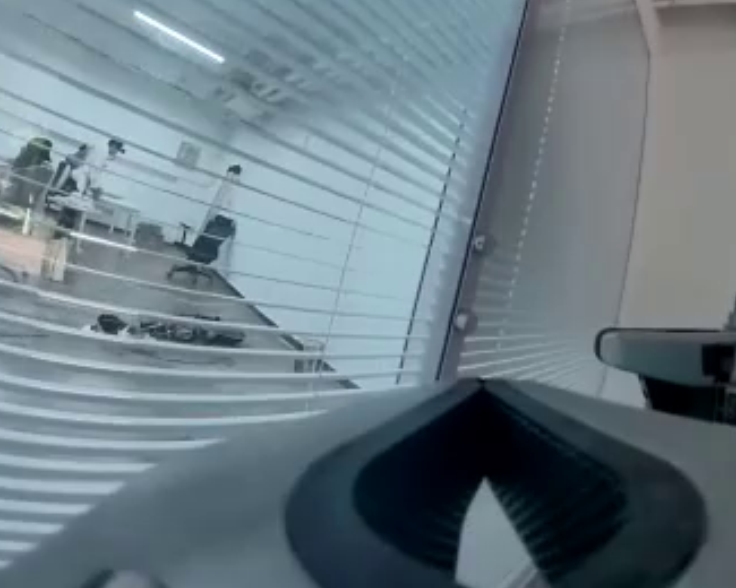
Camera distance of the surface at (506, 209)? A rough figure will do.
53 cm
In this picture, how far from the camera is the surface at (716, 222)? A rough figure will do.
82 cm
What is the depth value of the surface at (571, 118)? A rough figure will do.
61 cm
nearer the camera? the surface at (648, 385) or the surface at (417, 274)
The surface at (648, 385)
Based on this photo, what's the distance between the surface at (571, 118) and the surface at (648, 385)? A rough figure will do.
67 cm
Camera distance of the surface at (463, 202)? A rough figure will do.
46 cm
